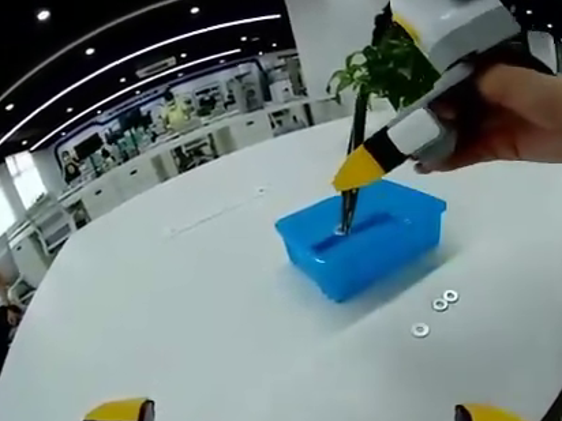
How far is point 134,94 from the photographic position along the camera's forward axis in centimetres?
439.3

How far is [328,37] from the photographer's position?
8.828 ft

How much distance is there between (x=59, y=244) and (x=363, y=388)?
3061 mm

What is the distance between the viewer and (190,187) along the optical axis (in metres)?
0.843

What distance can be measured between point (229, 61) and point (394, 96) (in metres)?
4.840

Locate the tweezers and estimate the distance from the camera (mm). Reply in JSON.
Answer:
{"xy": [348, 207], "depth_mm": 234}

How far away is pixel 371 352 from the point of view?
0.687ft

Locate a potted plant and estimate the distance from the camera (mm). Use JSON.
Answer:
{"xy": [381, 66], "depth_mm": 640}

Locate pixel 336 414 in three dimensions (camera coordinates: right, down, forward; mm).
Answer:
(38, 148, 168)

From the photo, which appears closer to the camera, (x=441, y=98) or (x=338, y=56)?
(x=441, y=98)

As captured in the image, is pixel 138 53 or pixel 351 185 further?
pixel 138 53

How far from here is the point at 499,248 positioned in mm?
268

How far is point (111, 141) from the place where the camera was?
4439 mm

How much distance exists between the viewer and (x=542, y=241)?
0.250m

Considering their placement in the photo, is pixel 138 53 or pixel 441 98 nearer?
pixel 441 98

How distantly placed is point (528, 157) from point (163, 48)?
17.646 feet

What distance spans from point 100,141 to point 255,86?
3.069 metres

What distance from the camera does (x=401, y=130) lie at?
164mm

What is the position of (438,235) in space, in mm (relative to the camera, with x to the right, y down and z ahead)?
(184, 23, 301)

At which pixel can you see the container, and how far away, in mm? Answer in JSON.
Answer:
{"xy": [381, 254], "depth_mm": 266}
